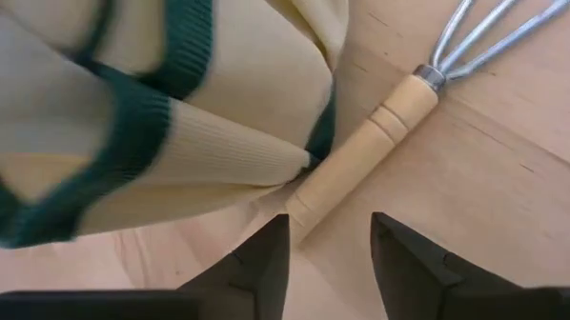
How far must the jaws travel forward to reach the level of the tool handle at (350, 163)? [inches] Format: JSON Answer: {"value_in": 0.8}
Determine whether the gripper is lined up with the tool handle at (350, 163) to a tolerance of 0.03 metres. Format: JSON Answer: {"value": true}
